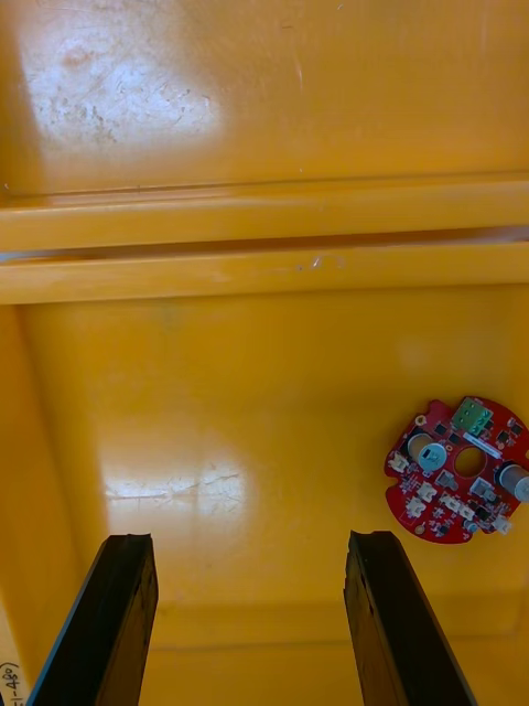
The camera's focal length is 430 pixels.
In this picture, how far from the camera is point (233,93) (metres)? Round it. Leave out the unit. 0.19
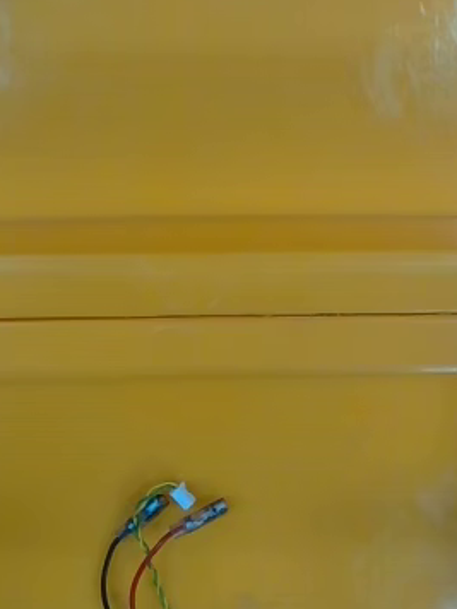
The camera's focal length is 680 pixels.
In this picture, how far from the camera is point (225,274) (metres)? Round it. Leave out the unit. 0.16
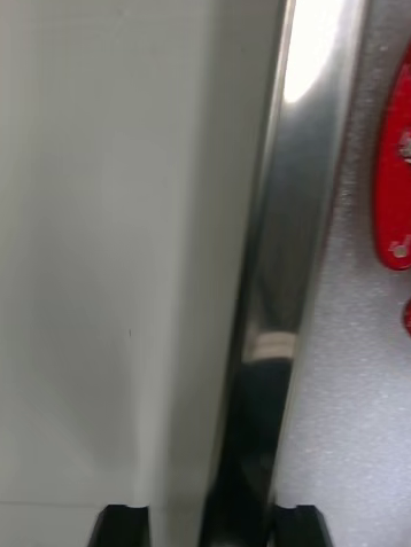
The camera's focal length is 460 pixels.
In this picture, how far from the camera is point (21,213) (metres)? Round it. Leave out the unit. 0.09
